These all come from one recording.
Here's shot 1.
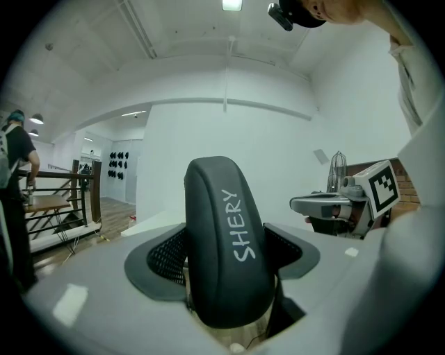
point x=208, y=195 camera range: 10 centimetres
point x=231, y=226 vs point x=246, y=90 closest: point x=231, y=226
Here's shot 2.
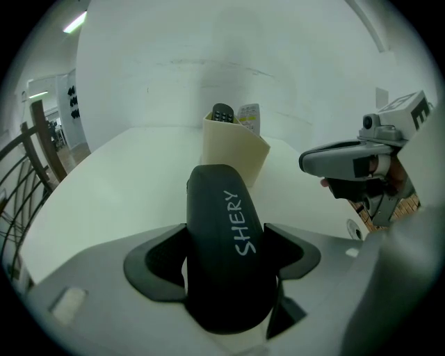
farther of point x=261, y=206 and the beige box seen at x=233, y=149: point x=261, y=206
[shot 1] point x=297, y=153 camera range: 114 centimetres
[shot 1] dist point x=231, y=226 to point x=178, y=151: 121 centimetres
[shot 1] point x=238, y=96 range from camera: 111 centimetres
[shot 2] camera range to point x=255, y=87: 35 centimetres
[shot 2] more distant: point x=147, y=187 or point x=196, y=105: point x=196, y=105
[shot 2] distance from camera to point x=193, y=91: 35 centimetres
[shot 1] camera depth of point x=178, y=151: 112 centimetres
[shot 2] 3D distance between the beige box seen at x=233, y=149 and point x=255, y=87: 42 centimetres
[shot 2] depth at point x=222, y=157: 15 centimetres
